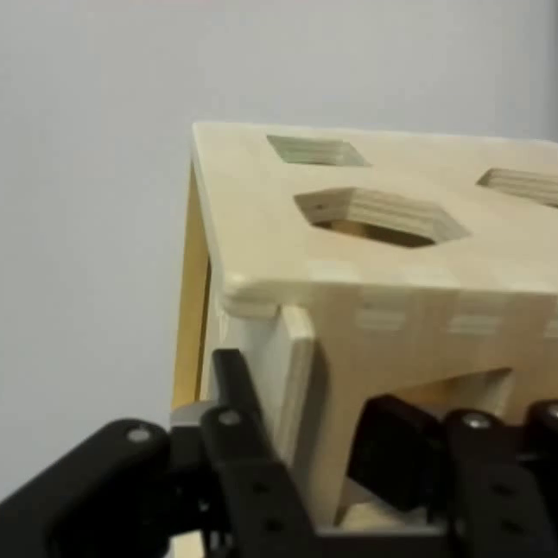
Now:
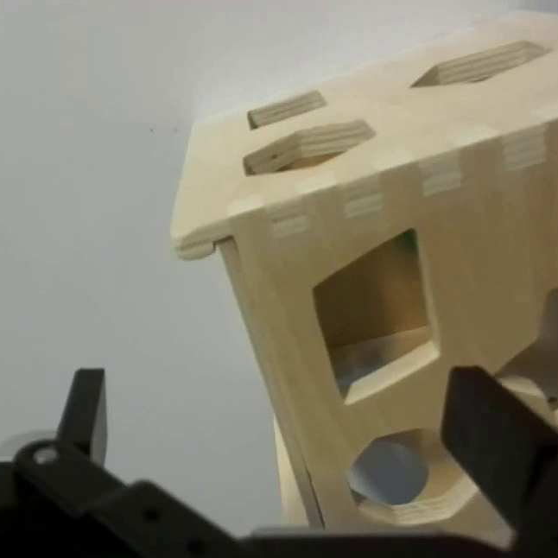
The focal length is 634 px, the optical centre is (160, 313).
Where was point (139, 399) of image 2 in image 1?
hidden
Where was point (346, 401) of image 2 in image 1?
hidden
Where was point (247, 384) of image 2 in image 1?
hidden
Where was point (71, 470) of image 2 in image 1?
on the gripper
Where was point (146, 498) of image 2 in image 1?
on the gripper
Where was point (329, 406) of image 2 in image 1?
hidden
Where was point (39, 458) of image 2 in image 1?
on the gripper
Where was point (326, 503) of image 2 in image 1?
out of view
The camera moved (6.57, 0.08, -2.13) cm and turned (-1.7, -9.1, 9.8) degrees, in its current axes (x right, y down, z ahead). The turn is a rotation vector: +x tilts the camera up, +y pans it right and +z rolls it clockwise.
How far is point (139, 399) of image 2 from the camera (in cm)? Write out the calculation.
Match in image 1: hidden, so can't triangulate
Depth by eye ≈ 36.7 cm
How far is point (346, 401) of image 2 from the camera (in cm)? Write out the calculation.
Match in image 1: hidden, so can't triangulate
Depth by eye ≈ 18.9 cm
